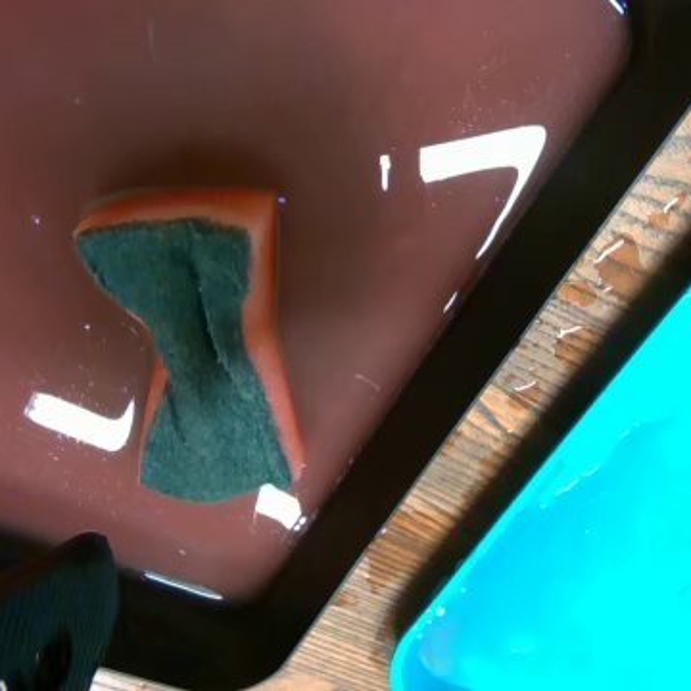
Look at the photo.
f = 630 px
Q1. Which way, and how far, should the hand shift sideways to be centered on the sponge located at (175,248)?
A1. Left by 62 millimeters

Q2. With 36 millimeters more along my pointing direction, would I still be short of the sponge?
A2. Yes

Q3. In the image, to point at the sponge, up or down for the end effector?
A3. Up

